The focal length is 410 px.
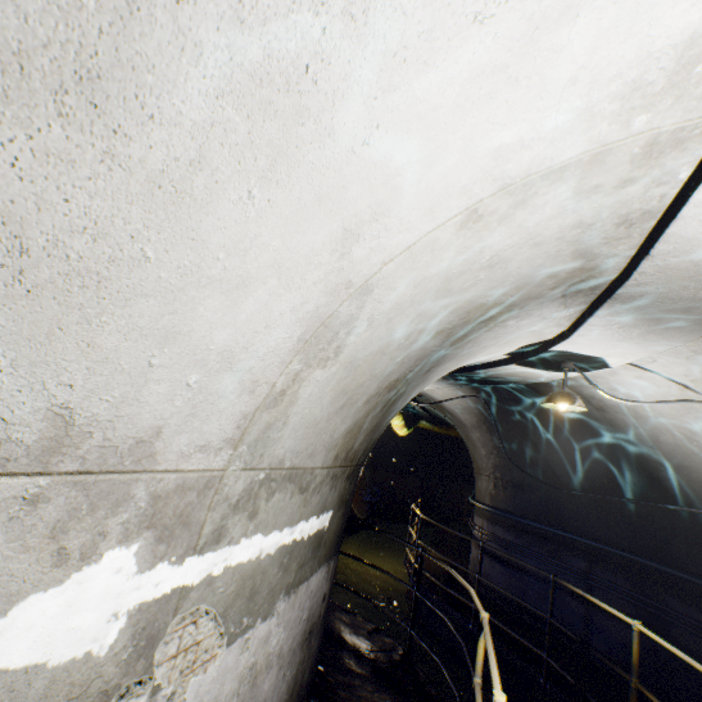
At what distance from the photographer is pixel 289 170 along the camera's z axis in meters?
1.12

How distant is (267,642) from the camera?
102 inches

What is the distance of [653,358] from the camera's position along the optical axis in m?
4.29

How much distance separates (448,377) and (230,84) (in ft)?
20.9

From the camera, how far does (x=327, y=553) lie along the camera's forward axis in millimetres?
3666

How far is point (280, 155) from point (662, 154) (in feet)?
5.33

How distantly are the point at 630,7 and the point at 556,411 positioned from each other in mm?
6271

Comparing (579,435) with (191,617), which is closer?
(191,617)

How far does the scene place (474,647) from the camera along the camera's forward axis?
6.65 m

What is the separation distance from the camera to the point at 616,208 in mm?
2108

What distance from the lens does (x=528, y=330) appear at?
3.93 m

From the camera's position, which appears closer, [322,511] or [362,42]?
[362,42]

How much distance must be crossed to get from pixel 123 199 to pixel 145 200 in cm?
5

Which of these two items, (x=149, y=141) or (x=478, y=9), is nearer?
(x=149, y=141)

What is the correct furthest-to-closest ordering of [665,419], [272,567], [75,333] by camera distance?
[665,419] > [272,567] > [75,333]

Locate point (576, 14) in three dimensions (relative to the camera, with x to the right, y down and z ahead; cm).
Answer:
(59, -88, 114)

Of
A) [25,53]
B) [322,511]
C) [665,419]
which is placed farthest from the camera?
[665,419]

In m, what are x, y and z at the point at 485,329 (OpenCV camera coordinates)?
(1.11, -0.18, 3.50)

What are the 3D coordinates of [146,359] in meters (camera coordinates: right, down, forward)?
(-0.60, 0.03, 1.17)

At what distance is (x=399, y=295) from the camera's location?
214 centimetres

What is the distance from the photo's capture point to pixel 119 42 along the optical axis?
2.28ft

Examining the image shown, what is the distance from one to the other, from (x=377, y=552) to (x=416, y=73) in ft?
47.5

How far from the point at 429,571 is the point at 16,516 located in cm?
941
